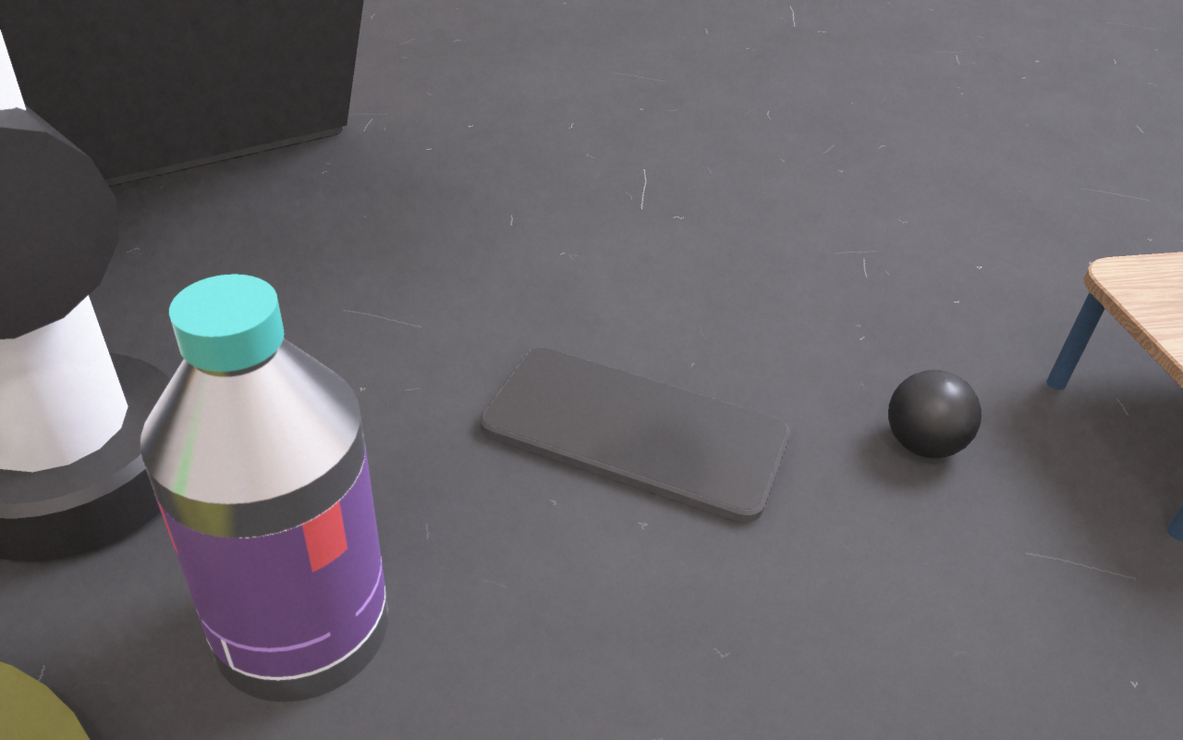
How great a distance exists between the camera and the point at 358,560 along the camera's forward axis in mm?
337

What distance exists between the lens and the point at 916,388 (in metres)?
0.457

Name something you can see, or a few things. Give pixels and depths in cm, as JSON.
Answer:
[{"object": "ball", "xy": [934, 413], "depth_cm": 44.9}]

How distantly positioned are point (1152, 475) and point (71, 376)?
0.492 m

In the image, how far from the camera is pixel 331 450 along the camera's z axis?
302mm

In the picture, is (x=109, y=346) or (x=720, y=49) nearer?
(x=109, y=346)

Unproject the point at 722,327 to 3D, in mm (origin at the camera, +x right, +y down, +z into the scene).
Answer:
(74, -24, 546)

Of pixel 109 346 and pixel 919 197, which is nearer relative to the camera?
pixel 109 346

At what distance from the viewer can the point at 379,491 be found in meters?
0.441

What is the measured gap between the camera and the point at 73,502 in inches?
15.16

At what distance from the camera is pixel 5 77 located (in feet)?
1.041

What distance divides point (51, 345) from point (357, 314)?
18.9cm

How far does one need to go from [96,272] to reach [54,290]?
1.6cm

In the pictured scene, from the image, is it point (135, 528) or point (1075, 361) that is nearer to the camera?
point (135, 528)

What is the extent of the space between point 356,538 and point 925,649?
232mm

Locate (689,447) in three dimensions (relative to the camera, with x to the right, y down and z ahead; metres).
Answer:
(0.047, 0.037, 0.461)

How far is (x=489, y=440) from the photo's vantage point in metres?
0.469

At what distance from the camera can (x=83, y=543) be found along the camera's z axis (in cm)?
39.8
